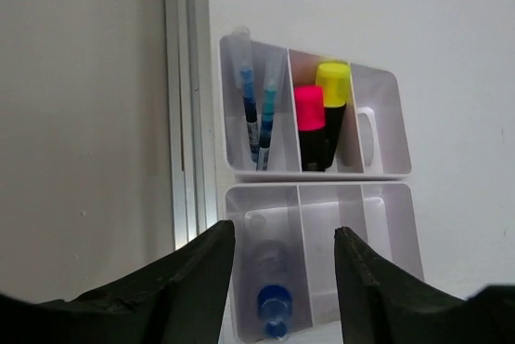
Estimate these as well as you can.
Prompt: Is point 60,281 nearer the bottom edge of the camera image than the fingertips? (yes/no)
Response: yes

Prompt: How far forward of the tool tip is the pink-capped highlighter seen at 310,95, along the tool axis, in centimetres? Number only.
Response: 16

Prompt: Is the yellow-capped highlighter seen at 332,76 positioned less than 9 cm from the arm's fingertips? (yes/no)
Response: no

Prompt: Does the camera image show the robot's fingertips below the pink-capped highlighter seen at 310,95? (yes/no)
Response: yes

